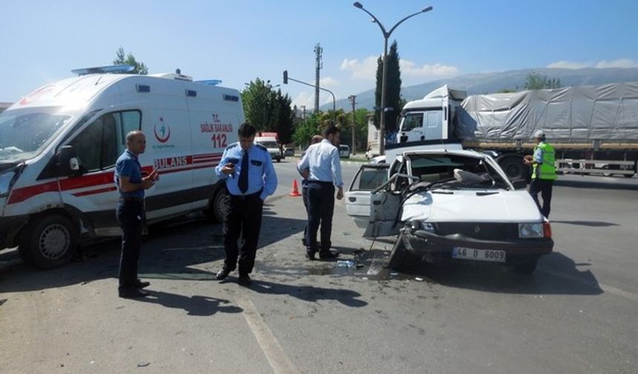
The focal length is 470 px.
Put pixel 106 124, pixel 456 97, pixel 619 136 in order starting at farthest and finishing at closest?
pixel 456 97 > pixel 619 136 > pixel 106 124

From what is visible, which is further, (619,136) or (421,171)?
(619,136)

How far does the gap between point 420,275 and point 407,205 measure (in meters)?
0.85

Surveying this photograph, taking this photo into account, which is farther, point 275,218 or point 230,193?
point 275,218

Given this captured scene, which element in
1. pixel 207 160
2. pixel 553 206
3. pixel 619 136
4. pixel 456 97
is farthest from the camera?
pixel 456 97

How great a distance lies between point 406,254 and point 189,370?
313 centimetres

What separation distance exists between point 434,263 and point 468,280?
466 mm

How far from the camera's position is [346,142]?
68.4m

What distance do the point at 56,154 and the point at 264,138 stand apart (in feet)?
107

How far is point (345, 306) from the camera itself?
464 cm

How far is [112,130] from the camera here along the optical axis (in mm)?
6488

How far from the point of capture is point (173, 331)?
4.00 m

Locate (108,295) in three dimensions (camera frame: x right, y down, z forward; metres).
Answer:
(-2.21, 1.14, 4.93)

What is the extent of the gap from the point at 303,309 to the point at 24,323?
2492 mm

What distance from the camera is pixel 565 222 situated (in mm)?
9555

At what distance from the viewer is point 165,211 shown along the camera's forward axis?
7.58 meters

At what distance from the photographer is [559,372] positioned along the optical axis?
327 cm

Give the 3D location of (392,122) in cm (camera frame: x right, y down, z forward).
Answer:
(743, -654, 4731)

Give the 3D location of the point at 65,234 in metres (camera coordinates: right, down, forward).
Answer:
(-3.23, 0.60, 5.99)

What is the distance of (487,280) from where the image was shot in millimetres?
5480

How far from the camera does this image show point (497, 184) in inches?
251

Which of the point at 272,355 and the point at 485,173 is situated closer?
the point at 272,355

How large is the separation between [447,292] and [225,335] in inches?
96.8
